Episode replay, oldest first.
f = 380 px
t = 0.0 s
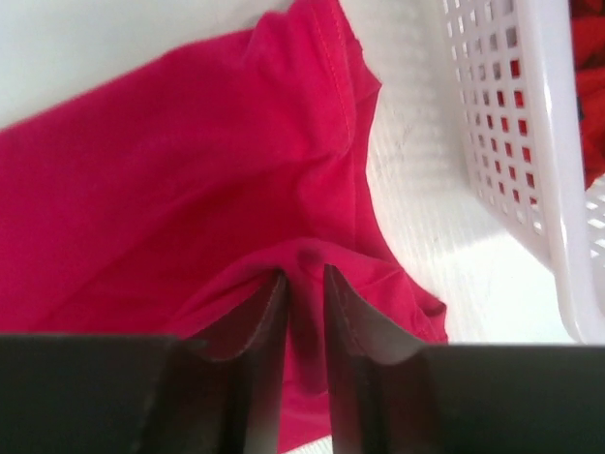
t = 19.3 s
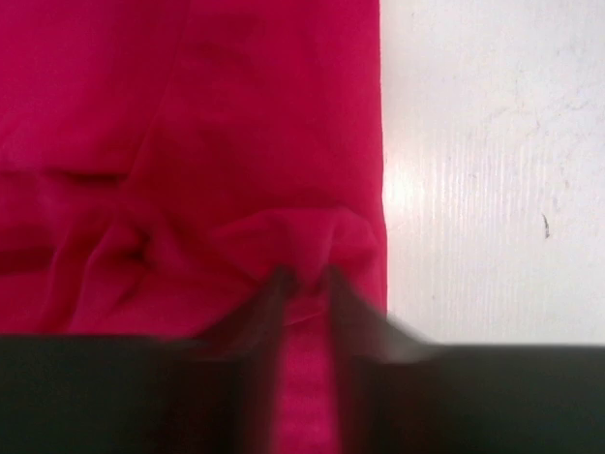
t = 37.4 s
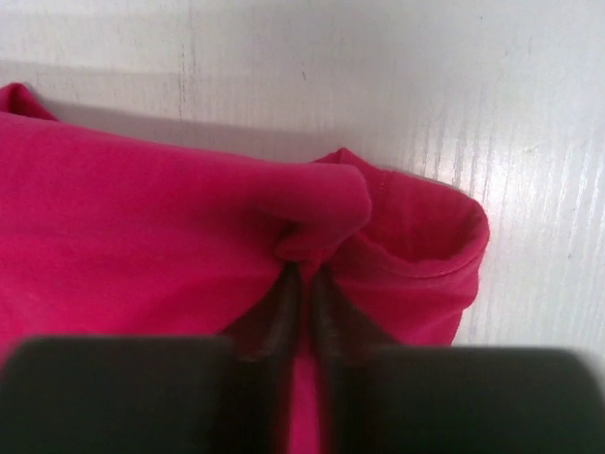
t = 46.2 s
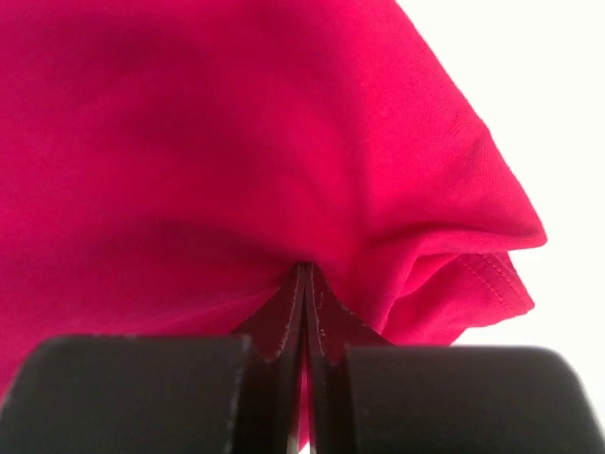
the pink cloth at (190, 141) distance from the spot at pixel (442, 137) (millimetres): 95
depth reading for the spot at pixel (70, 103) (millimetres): 129
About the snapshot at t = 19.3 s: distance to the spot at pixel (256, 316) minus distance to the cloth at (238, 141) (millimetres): -70
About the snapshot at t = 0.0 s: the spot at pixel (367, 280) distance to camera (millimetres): 207
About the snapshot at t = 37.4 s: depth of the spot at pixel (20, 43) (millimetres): 164
